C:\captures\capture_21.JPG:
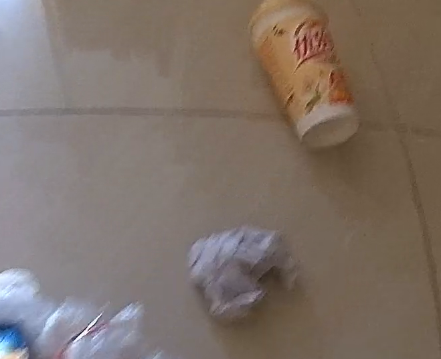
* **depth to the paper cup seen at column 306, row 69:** 454 mm
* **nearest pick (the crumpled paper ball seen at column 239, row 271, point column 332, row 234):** the crumpled paper ball seen at column 239, row 271
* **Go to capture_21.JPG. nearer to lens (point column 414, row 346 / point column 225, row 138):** point column 414, row 346
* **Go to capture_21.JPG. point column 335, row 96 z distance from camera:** 440 mm
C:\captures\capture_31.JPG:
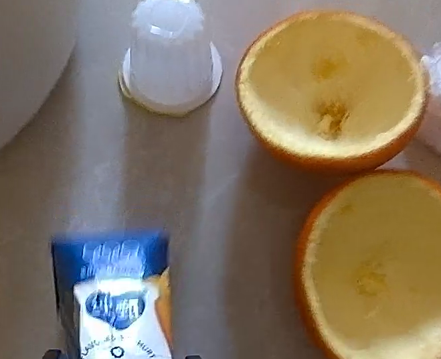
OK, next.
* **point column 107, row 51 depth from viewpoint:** 246 mm
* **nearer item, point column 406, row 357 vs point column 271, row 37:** point column 406, row 357
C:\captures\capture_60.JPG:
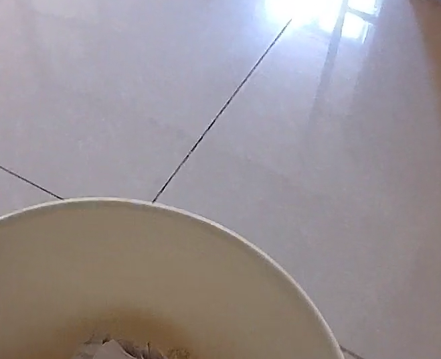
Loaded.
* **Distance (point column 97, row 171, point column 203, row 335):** 336 mm
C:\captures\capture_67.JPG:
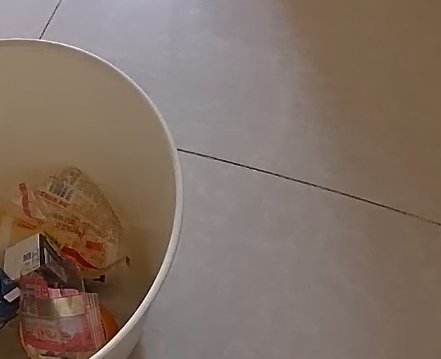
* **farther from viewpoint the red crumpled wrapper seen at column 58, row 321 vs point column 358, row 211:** point column 358, row 211
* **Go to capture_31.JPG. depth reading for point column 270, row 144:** 186 mm
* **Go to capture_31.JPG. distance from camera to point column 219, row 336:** 215 mm
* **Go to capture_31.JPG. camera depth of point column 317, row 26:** 208 mm
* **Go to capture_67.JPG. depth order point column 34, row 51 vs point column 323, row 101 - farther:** point column 323, row 101
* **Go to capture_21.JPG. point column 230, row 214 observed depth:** 424 mm
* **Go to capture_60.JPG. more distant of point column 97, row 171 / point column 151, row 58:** point column 151, row 58
